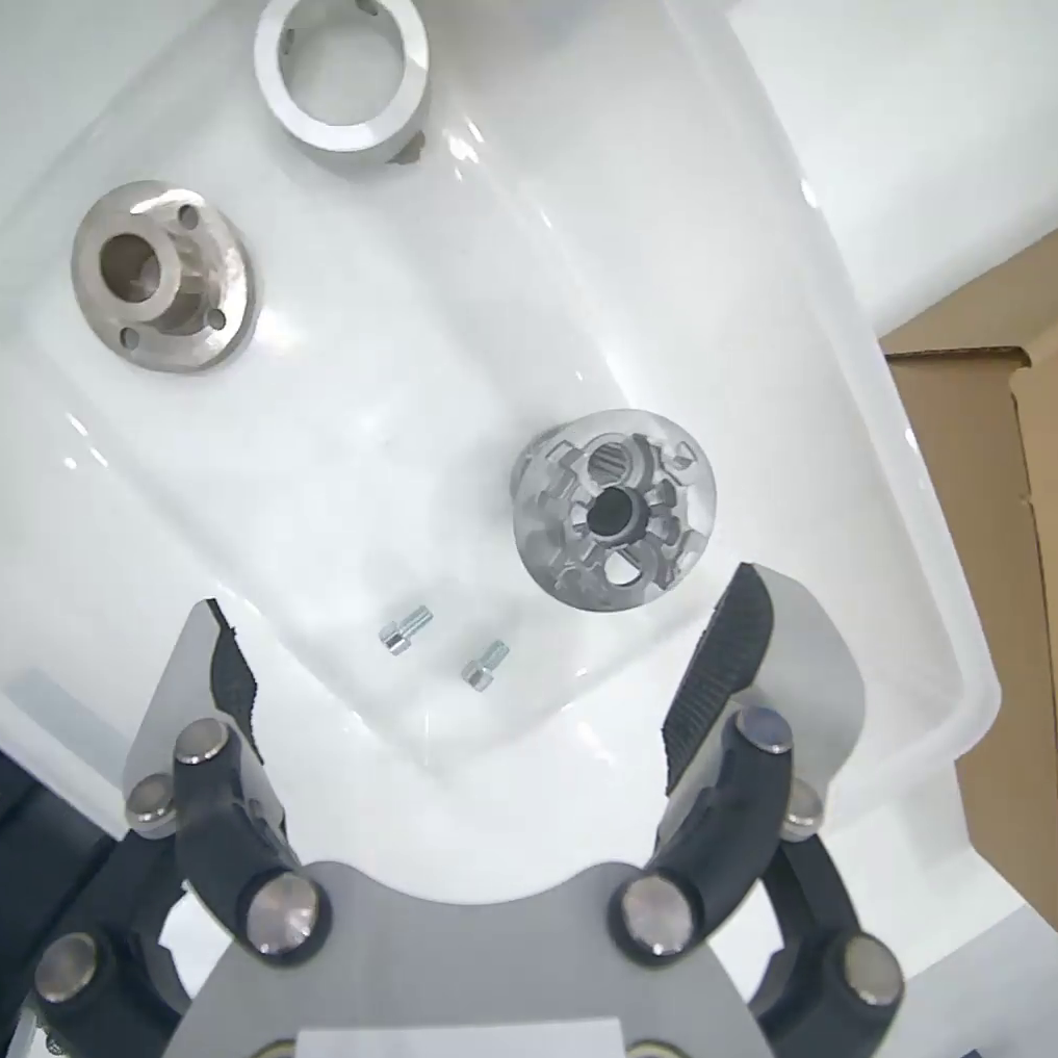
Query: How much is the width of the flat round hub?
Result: Looks like 0.054 m.
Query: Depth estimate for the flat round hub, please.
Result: Estimated at 0.158 m.
